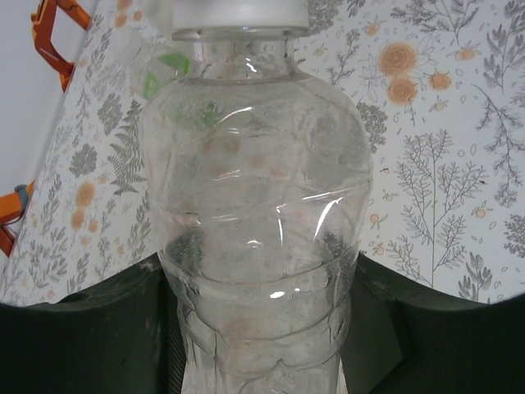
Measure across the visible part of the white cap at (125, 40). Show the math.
Physical size ≈ 5.7 cm
Edges: (113, 53), (136, 30)
Size in pixels = sqrt((136 - 113)^2 + (53 - 30)^2) = 33 px
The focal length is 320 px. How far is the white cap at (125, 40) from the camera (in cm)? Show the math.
Depth = focal length * physical size / size in pixels = 320 * 5.7 / 33 = 55.3 cm
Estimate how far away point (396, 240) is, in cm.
32.7
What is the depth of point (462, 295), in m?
0.297
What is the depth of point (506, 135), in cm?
31.0
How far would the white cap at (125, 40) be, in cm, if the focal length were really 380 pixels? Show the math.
Depth = focal length * physical size / size in pixels = 380 * 5.7 / 33 = 65.6 cm
